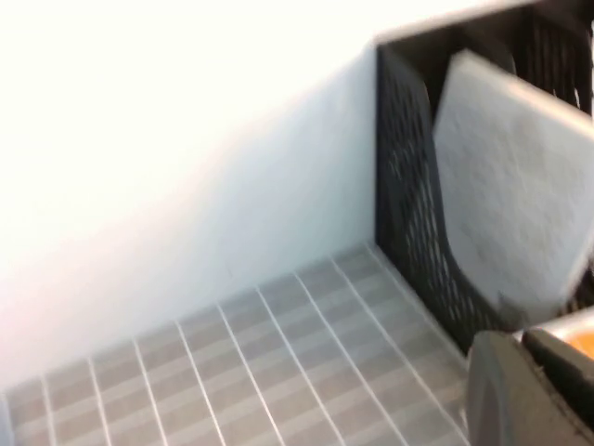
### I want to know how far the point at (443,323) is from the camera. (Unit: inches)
23.9 in

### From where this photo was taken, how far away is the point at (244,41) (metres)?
0.463 m

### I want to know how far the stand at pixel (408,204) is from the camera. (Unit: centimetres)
58.9 cm

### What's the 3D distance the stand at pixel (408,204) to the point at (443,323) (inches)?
5.3 in

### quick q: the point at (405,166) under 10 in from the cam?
Nope

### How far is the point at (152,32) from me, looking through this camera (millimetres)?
425 mm

